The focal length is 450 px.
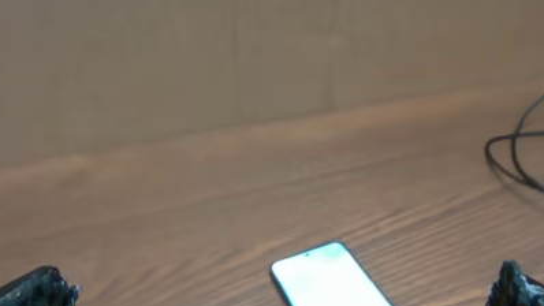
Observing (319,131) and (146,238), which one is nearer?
(146,238)

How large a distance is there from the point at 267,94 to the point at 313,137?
0.097 meters

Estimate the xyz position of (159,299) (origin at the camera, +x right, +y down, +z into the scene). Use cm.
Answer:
(-9.7, 12.6, 39.1)

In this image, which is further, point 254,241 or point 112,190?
point 112,190

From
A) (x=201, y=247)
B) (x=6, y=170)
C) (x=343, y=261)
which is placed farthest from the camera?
(x=6, y=170)

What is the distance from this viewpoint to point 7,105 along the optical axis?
563 millimetres

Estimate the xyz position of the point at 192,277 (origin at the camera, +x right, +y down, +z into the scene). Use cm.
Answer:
(-7.2, 11.3, 41.1)

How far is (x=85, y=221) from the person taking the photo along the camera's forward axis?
48.6cm

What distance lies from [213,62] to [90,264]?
30.9cm

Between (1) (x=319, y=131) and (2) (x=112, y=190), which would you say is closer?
(2) (x=112, y=190)

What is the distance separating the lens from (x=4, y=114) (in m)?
0.566

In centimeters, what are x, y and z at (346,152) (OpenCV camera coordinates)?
(9.9, -0.1, 59.0)

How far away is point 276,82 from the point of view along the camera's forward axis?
654 mm

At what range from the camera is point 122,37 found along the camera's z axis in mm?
565

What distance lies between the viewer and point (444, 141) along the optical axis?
600 mm

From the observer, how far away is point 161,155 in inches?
23.72

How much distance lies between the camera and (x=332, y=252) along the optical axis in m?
0.418

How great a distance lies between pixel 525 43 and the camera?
2.468 feet

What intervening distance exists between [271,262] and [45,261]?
218mm

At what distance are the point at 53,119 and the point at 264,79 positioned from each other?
0.288m

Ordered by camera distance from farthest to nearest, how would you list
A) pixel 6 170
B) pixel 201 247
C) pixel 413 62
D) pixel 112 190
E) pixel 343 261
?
1. pixel 413 62
2. pixel 6 170
3. pixel 112 190
4. pixel 201 247
5. pixel 343 261

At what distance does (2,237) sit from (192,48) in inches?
12.31

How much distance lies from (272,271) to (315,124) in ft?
0.988
